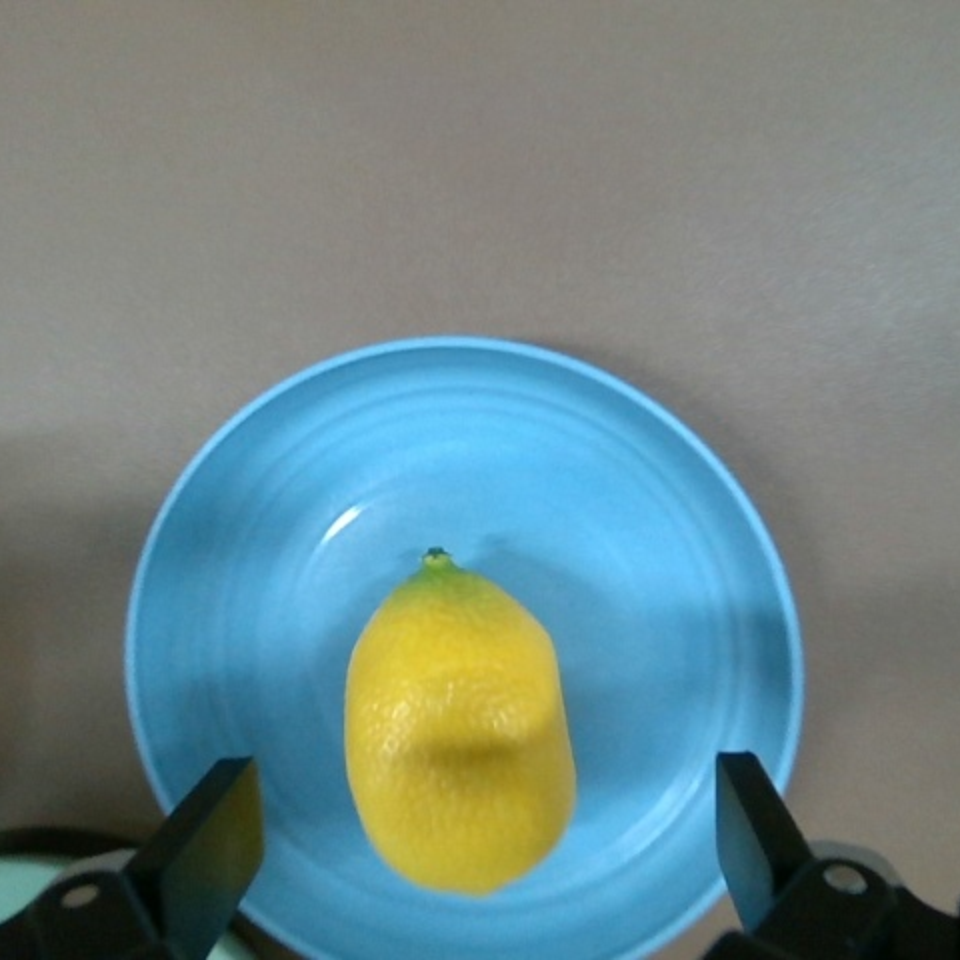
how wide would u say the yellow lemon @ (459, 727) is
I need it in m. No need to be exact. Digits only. 0.06
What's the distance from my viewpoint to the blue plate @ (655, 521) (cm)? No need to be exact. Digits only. 22
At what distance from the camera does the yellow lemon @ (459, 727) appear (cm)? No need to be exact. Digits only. 18
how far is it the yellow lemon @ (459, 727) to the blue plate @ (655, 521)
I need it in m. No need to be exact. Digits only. 0.08
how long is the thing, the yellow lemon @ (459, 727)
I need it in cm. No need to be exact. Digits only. 9
